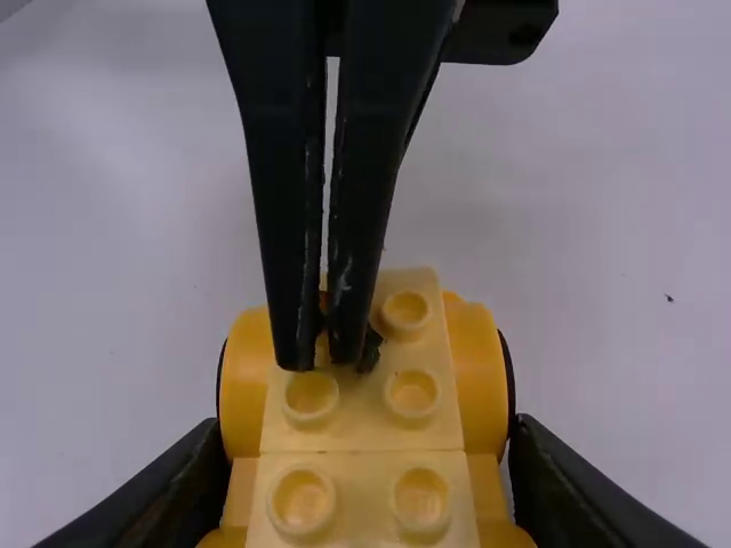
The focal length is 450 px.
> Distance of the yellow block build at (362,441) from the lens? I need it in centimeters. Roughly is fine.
7 cm
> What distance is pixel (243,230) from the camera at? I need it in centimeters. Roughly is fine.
16 cm
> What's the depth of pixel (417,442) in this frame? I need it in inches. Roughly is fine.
3 in
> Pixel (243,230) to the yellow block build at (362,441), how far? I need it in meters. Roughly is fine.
0.11 m
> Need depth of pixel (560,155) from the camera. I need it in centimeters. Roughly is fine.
18 cm
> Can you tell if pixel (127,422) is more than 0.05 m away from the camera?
yep
